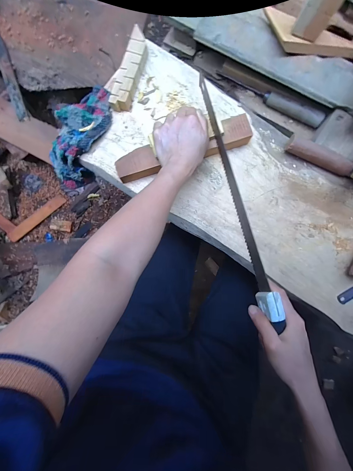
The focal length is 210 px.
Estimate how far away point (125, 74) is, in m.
0.425
